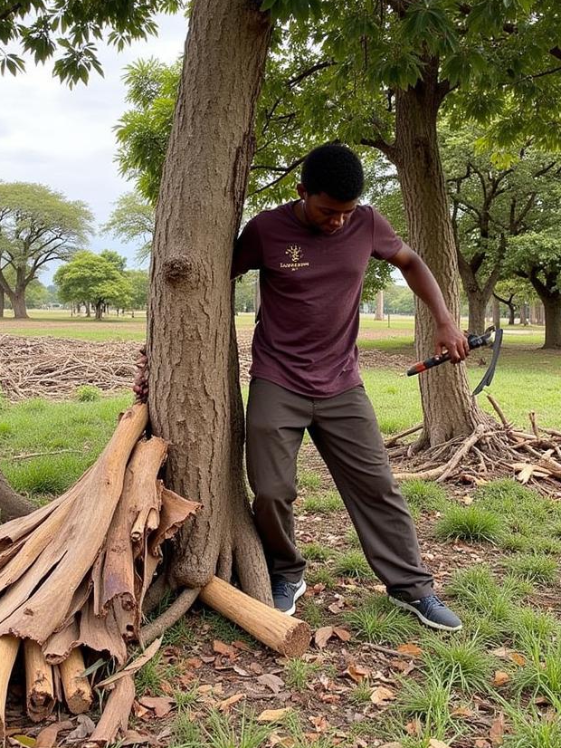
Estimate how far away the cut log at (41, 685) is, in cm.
205.9
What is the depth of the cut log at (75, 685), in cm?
210.4
